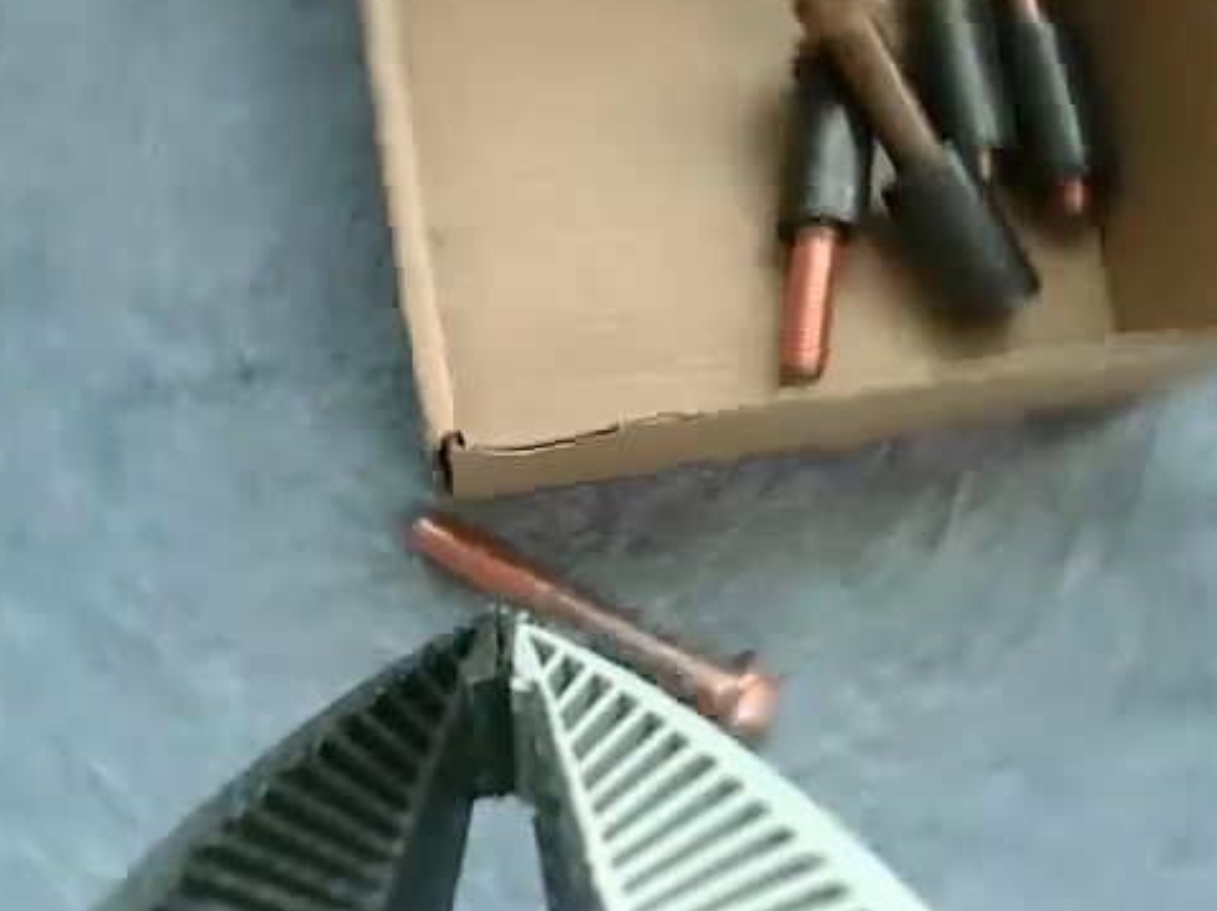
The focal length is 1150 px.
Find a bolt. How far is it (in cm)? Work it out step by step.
Position in the image: (591, 619)
Edge pixels: (423, 517), (772, 712)
Span in pixels = √((772 - 423)² + (712 - 517)²) = 400 px
Physical span ≈ 7.8 cm
Depth = focal length · physical span / span in pixels = 1150 · 7.8 / 400 = 22.4 cm
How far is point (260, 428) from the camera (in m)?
0.23
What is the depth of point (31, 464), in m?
0.23
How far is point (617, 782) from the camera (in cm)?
10.1
